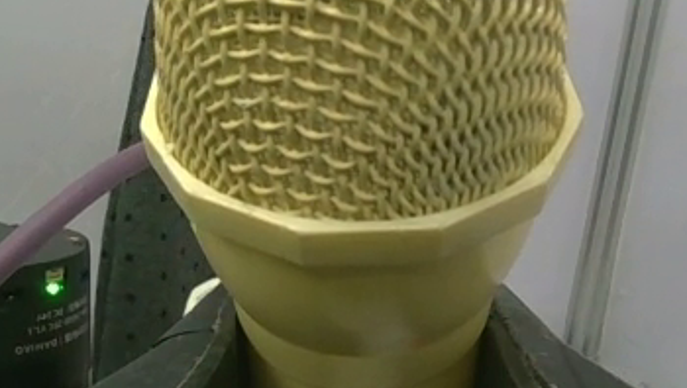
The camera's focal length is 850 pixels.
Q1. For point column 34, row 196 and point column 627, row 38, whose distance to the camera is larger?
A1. point column 627, row 38

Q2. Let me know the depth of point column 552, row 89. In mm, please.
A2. 94

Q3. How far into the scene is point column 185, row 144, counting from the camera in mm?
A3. 94

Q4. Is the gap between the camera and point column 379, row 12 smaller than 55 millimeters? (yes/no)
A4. No

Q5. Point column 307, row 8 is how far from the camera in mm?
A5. 82

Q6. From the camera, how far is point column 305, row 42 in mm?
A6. 83

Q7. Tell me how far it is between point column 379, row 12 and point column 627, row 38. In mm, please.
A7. 916

